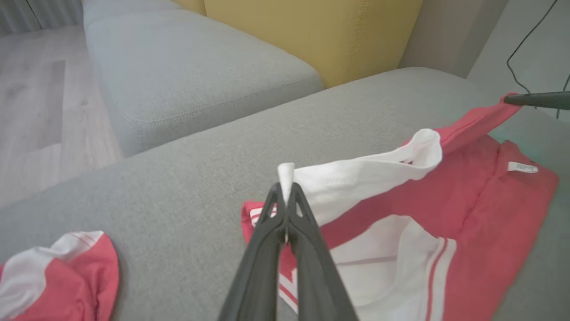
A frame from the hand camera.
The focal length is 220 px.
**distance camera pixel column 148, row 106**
44.7 cm

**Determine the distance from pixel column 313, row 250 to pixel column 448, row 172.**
28.8 cm

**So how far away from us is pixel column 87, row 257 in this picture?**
18.6 cm

